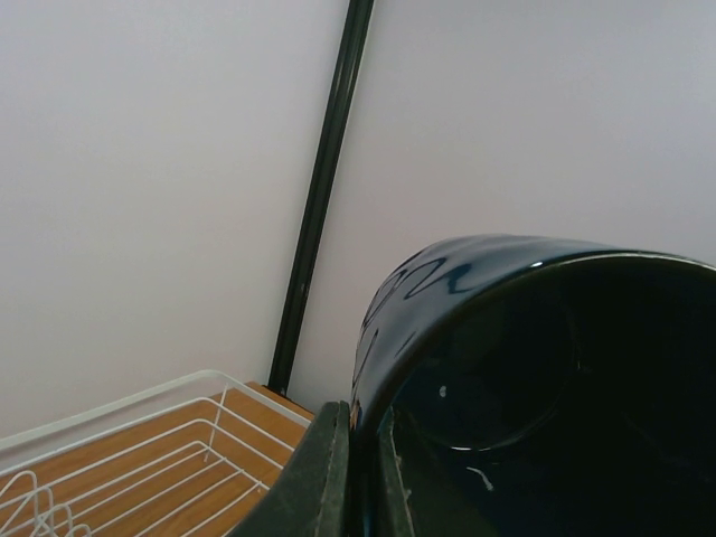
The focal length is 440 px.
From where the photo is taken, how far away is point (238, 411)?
28.07 inches

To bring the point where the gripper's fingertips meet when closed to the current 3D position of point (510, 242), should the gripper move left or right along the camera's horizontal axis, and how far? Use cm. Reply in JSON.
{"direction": "right", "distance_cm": 3.5}

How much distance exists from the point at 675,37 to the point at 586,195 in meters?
0.212

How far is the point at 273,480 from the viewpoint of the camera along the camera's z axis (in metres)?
0.570

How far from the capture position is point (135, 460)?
0.543 metres

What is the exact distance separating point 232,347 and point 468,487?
0.661 meters

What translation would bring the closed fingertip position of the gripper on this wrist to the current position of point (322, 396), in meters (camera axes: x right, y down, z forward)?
(-0.062, 0.207, 0.741)

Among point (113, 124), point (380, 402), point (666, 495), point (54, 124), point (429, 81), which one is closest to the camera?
point (380, 402)

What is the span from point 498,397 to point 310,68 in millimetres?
673

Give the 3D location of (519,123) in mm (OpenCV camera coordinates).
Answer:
(242, -214, 638)

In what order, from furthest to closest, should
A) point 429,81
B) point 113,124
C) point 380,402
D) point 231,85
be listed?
point 429,81 > point 231,85 > point 113,124 > point 380,402

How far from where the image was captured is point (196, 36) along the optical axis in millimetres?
523

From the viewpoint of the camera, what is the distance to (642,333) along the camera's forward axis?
0.123 metres

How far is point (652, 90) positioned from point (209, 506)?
29.54 inches

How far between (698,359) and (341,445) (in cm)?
9.5

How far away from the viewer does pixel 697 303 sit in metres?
0.099

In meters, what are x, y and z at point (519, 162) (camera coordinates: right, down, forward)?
(0.243, -0.157, 0.641)

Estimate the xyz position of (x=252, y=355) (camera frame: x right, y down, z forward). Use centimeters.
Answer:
(-18.7, 15.6, 80.2)

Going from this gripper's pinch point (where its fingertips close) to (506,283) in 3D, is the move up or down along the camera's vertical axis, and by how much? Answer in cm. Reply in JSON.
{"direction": "up", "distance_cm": 3.3}

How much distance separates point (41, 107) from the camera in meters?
0.416

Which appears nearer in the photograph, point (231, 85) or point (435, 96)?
point (231, 85)

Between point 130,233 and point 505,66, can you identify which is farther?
point 505,66

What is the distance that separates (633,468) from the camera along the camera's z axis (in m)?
0.125

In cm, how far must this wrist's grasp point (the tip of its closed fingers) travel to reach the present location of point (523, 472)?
7.8

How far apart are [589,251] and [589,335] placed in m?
0.085

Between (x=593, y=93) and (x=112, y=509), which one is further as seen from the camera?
(x=593, y=93)

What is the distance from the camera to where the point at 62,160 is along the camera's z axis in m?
0.445
